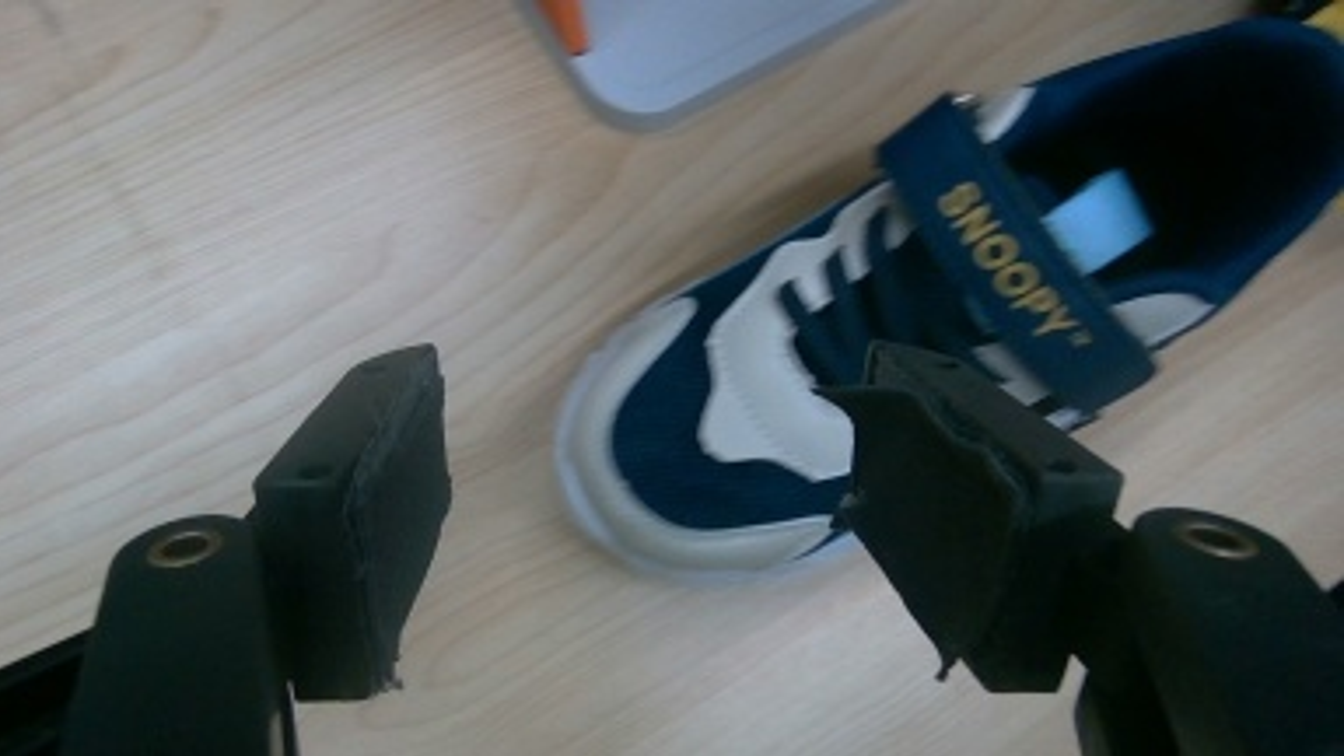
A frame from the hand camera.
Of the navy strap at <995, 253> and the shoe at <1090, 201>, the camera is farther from the shoe.
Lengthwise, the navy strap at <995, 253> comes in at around 8 centimetres.
